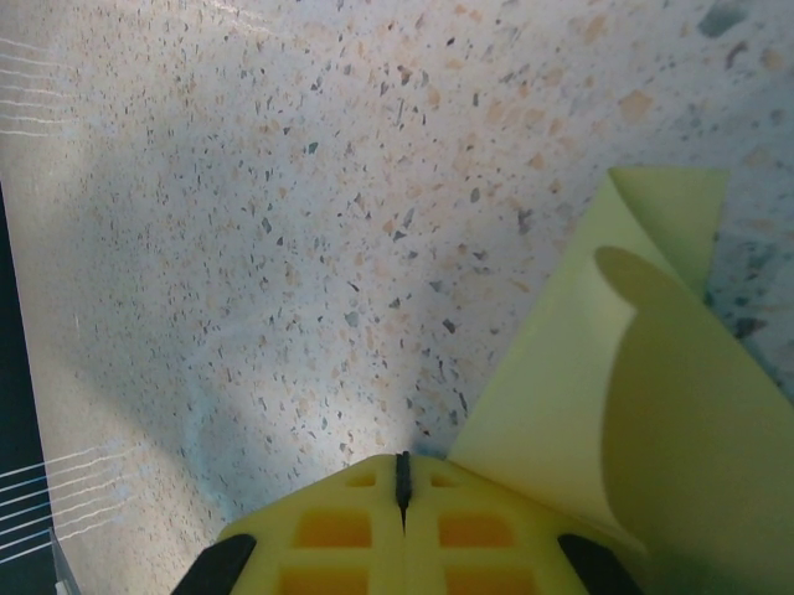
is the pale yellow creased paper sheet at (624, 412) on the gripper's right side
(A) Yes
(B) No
A
